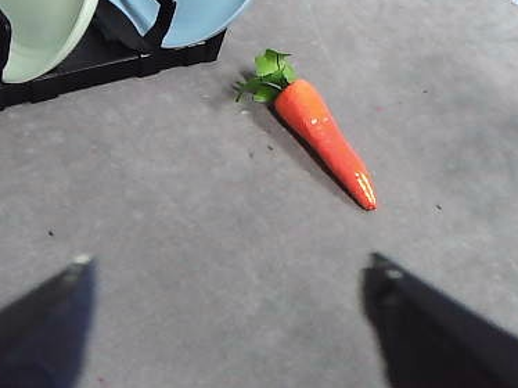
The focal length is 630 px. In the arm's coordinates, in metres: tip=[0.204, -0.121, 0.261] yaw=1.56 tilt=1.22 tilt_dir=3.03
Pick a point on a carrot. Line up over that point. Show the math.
Carrot: pixel (297, 100)
Going straight down, the gripper lands: below the image
Offset right in the image ~ 0.120 m
Offset up in the image ~ 0.374 m
Image right, in the arm's axes = (cos(yaw), sin(yaw)) = (cos(1.56), sin(1.56)) = (0.011, 1.000)
Image up, in the arm's axes = (-sin(yaw), cos(yaw)) = (-1.000, 0.011)
Move = offset right * image right + offset up * image up = 0.120 * (0.011, 1.000) + 0.374 * (-1.000, 0.011) = (-0.373, 0.124) m
Goal = tip + move = (0.204, -0.121) + (-0.373, 0.124) = (-0.169, 0.003) m
Length of the move = sqrt((-0.373)**2 + 0.124**2) = 0.393 m
Already lined up (within 0.02 m)? 0.393 >= 0.02, so no
